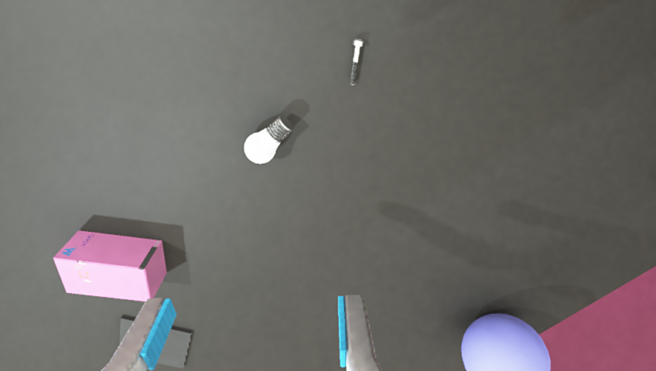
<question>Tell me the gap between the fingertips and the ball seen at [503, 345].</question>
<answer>About 23.0 cm.</answer>
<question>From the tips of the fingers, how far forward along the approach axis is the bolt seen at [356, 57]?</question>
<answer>About 11.7 cm, forward only.</answer>
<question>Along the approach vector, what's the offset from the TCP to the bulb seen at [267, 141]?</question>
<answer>10.6 cm in the pointing direction.</answer>
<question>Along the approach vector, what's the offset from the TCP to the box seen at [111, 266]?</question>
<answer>Approx. 9.5 cm.</answer>
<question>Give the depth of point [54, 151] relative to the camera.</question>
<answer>Close to 23.9 cm.</answer>
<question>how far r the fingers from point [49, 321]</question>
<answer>33.2 cm from the fingertips.</answer>
